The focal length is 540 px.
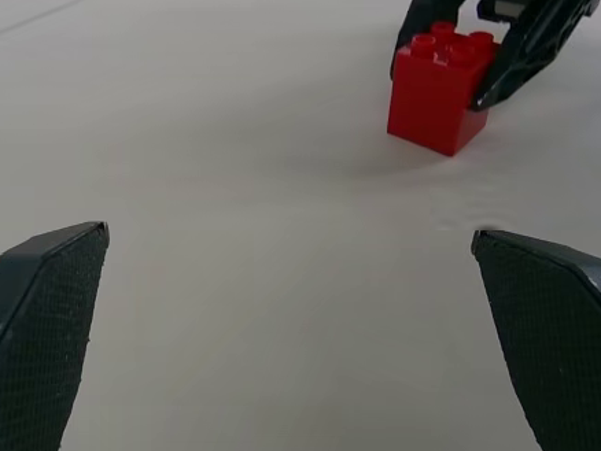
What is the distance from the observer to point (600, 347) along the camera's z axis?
2.81 inches

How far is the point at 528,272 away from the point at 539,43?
0.551 feet

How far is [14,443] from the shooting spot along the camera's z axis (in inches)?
2.41

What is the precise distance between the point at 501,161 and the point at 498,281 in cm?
13.6

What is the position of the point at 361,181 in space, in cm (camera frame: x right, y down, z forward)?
(2.3, -1.7, 21.2)

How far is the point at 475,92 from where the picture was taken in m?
0.21

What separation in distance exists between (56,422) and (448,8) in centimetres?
24.5

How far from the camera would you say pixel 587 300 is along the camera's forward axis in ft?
0.24

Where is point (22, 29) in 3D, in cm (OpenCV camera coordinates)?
(-18.6, -13.2, 34.2)

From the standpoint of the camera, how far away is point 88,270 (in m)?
0.09

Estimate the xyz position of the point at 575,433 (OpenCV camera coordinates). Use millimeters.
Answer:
(36, 28, 75)

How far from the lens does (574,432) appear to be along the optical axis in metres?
0.07

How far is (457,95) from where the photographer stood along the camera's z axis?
21.2 cm

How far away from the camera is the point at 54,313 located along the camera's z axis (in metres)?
0.07

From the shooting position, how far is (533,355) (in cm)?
8.5
